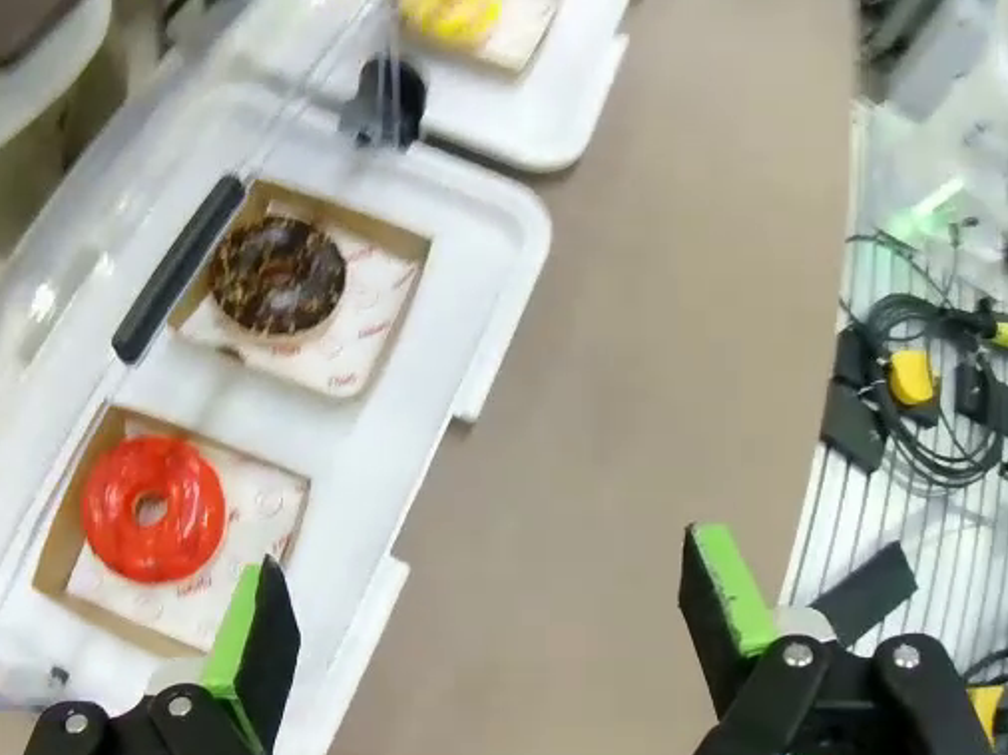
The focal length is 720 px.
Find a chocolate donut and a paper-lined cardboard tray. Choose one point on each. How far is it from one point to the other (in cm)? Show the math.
Chocolate donut: at (277, 273), depth ≈ 47.0 cm
Paper-lined cardboard tray: at (335, 359), depth ≈ 47.9 cm
Difference in the image plane ≈ 6.8 cm
Depth difference = 47.9 - 47.0 = 0.9 cm
Distance = sqrt(difference in the image plane^2 + depth difference^2) = sqrt(6.8^2 + 0.9^2) = 6.9 cm
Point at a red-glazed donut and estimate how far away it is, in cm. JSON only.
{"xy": [154, 469], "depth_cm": 41.1}
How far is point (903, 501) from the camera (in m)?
0.625
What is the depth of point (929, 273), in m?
0.734
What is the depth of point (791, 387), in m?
0.505
